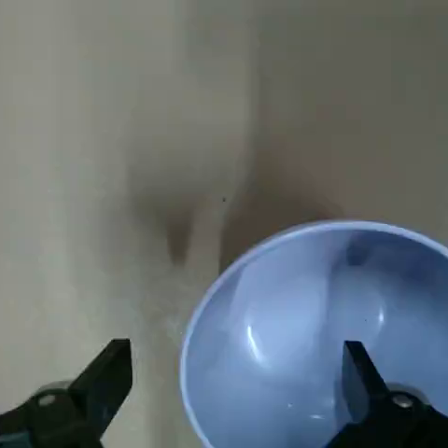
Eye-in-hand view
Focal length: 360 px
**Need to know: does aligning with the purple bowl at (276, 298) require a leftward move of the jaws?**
no

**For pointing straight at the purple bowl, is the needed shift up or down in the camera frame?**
Per the wrist feed, pointing the jaws at the purple bowl needs a move up.

